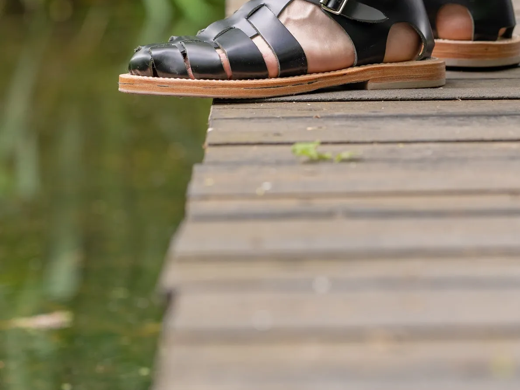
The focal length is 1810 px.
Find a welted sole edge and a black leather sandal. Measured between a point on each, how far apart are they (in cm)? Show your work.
Welted sole edge: at (295, 84), depth ≈ 157.8 cm
Black leather sandal: at (292, 78), depth ≈ 157.1 cm
Offset in the image plane ≈ 0.7 cm
Depth offset = 157.8 - 157.1 = 0.7 cm
Distance = √(offset in the image plane² + depth offset²) = √(0.7² + 0.7²) = 1.0 cm
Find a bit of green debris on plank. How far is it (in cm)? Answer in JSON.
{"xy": [318, 154], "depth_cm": 140.7}
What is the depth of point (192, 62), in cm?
153.8
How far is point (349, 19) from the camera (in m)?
1.574
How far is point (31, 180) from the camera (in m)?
2.350
